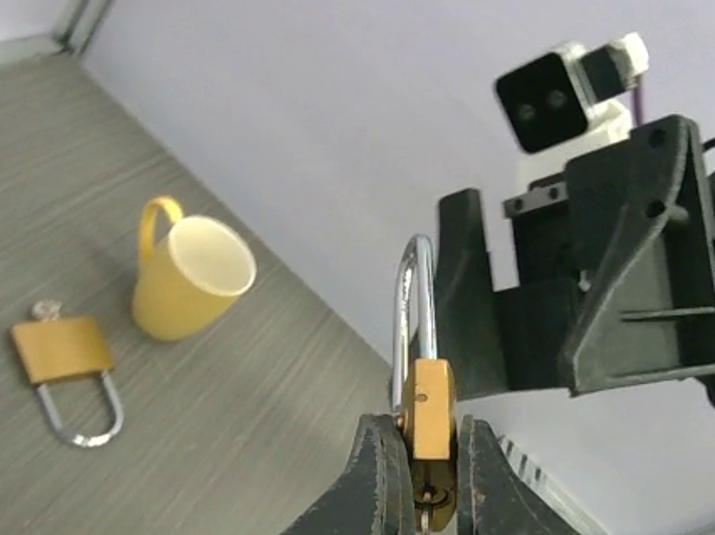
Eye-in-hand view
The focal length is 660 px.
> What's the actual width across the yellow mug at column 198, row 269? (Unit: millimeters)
My estimate is 99 millimeters.
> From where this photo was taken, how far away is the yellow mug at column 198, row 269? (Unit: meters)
Its depth is about 0.603 meters.
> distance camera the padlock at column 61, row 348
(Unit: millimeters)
Looks like 526 millimeters.
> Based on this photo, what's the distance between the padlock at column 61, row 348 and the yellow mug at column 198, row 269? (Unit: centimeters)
Roughly 13.4 centimeters.
